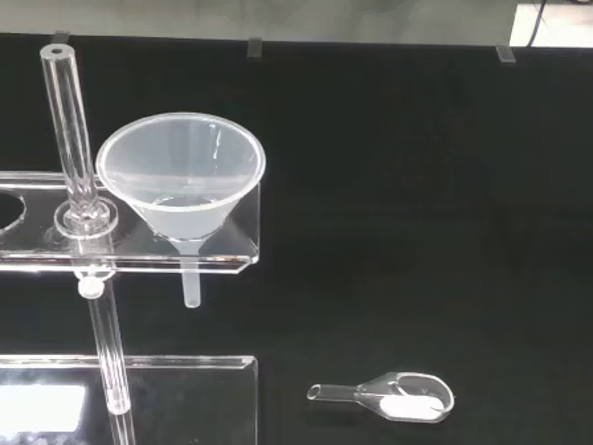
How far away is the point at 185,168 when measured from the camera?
469mm

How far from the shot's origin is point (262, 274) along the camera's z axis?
697mm

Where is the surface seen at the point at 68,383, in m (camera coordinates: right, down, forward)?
(-0.169, 0.119, 0.596)

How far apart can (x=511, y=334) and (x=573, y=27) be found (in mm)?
2191

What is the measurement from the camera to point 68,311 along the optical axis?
0.653 m

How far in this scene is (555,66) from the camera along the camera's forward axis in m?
1.001

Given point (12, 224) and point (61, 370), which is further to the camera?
point (61, 370)

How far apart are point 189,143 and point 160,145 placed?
0.017 meters

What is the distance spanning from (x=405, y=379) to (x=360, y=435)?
0.172 ft

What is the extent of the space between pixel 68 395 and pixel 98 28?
37.87 inches

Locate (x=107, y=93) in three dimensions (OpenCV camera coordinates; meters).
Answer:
(-0.210, -0.143, 0.911)

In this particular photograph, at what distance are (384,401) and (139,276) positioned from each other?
0.785ft

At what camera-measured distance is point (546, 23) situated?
8.570ft

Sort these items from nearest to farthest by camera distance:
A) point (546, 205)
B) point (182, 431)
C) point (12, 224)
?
point (12, 224) → point (182, 431) → point (546, 205)

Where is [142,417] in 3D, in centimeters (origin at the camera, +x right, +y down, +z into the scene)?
(-11.0, 14.0, 57.6)

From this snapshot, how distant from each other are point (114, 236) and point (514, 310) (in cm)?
36.9

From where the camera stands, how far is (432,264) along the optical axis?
71.6 cm

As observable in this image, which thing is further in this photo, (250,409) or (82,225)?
(250,409)

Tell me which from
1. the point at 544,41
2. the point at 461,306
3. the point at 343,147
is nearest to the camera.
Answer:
the point at 461,306

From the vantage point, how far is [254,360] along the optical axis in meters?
0.621

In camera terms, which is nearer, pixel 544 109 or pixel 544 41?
pixel 544 109

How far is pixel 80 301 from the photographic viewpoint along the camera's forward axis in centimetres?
66.4

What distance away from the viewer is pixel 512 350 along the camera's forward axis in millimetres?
642
